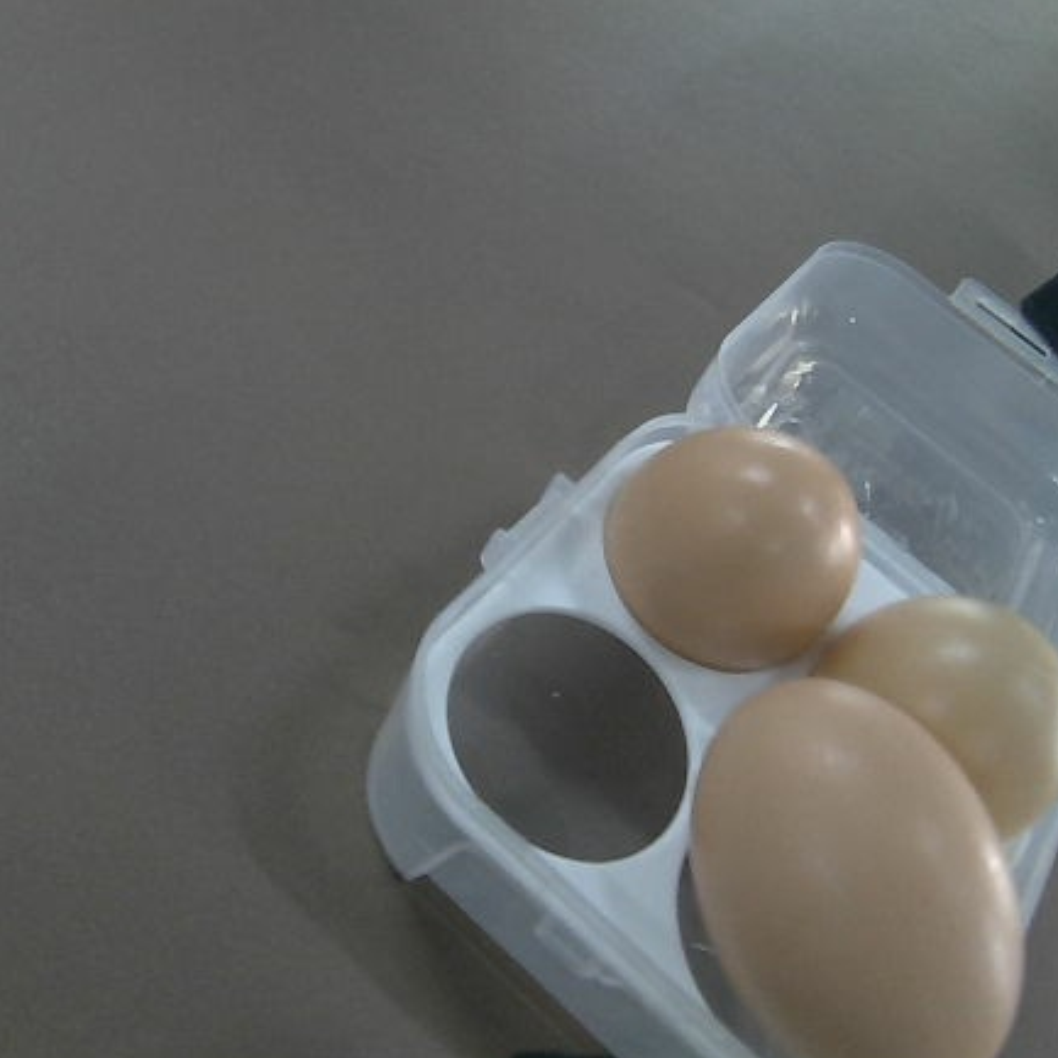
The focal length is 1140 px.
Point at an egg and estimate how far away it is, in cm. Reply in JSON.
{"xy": [858, 902], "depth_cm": 14.5}
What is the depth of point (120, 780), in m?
0.18
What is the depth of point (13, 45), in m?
0.27
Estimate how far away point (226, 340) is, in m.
0.24
